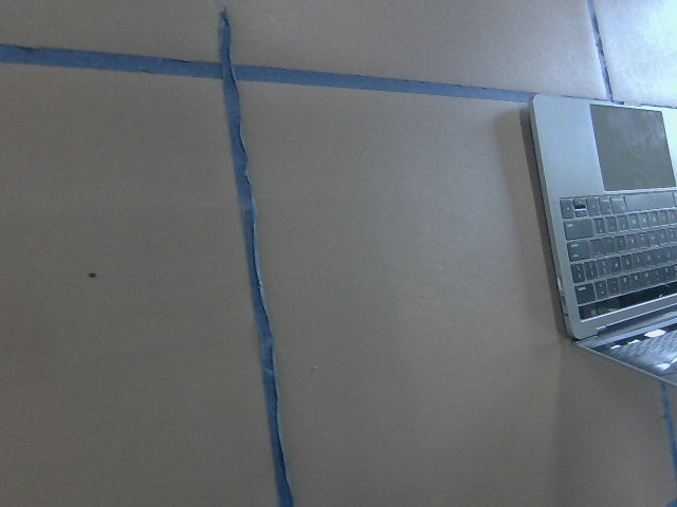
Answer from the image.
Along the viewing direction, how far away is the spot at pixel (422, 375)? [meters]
0.334
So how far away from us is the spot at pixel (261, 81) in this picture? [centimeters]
30.3
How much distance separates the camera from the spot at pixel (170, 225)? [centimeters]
26.4
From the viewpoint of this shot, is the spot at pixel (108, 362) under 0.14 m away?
No.
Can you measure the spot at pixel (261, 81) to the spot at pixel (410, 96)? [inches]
4.6
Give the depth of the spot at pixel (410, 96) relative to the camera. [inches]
14.3
